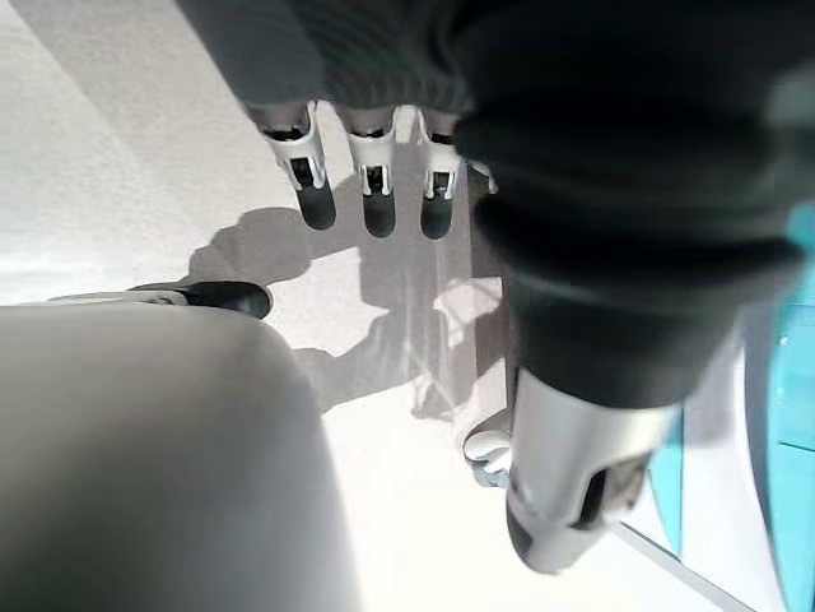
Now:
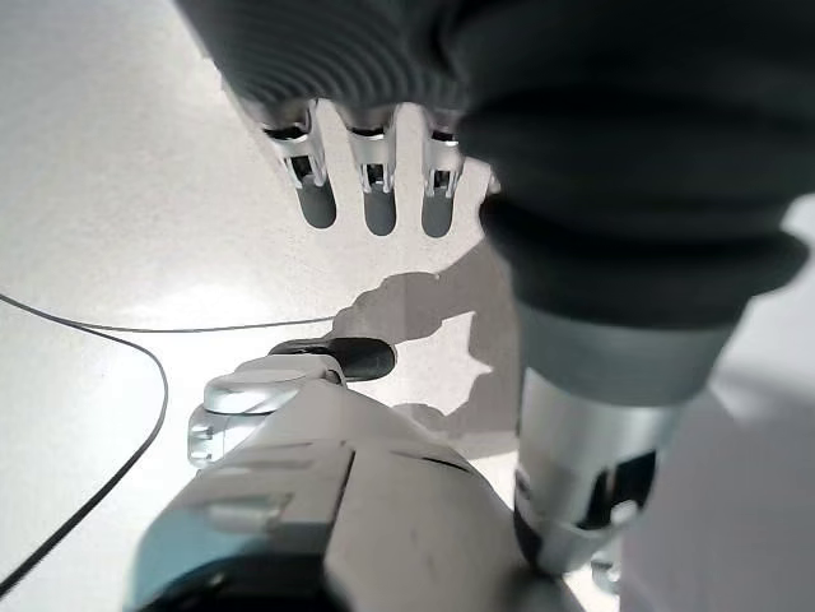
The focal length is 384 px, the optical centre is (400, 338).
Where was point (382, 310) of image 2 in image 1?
[246, 250]
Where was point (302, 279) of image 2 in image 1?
[143, 222]
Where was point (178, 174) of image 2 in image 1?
out of view
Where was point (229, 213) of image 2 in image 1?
[32, 146]
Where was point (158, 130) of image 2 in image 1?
out of view
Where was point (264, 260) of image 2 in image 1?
[89, 202]
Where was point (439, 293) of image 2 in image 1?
[308, 231]
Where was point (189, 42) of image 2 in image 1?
out of view
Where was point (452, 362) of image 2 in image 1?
[331, 302]
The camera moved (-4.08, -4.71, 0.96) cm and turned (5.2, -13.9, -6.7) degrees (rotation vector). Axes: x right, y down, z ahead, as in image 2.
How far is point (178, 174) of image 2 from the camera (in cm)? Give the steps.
Same point in image 1: out of view, so can't triangulate
Depth by eye ≈ 59.4 cm
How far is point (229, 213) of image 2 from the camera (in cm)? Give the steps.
Same point in image 1: (32, 146)
Lens distortion: small
Corrected for the turn = (32, 146) rotated by (-5.2, 13.9, 6.7) degrees = (206, 186)
Disparity in y = 186 - 213 = -27 px
Pixels from centre = 186 - 338 = -152 px
Depth = (focal length * move down - pixels from centre * move ahead) / disparity = (384 * (-4.71) - (-152) * 0.96) / (-27) = (-1808.64 - (-145.92)) / (-27) = -1662.72 / (-27) = 61.6 cm
